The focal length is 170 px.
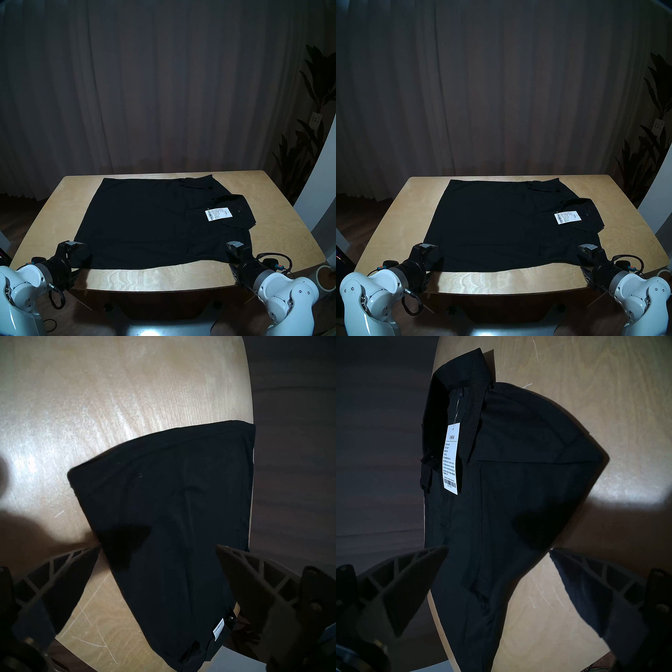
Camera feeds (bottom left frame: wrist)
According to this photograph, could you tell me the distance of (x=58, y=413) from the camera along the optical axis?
0.294 ft

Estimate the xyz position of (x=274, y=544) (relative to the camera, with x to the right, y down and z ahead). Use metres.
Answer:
(0.759, 0.290, 1.119)

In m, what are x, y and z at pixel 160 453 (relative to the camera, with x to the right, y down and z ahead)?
(-0.008, -0.052, 0.166)

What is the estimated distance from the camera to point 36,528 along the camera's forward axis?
9.1 centimetres

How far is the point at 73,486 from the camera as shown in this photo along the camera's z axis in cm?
10.5

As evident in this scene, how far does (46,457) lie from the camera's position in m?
0.09

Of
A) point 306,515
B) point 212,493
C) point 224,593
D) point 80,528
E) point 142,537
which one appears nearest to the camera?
point 80,528

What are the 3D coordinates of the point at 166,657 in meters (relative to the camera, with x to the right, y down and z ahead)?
(-0.001, 0.257, 0.238)

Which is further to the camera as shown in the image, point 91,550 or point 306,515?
point 306,515

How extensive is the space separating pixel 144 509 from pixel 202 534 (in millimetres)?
143

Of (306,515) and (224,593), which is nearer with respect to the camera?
(224,593)

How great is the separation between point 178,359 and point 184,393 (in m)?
0.04

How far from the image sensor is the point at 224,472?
308mm

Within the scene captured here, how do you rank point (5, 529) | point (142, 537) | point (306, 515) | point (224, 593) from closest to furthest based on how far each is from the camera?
point (5, 529)
point (142, 537)
point (224, 593)
point (306, 515)

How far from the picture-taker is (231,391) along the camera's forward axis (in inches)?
11.85

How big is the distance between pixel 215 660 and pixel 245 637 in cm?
59.6

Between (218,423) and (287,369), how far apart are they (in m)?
0.85

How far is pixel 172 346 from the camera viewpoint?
15.5cm

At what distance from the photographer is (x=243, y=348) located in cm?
34.8

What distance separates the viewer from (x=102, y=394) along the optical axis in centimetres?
11.0

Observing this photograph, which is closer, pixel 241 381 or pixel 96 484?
pixel 96 484

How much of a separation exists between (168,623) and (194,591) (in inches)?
2.84

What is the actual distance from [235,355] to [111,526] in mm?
437
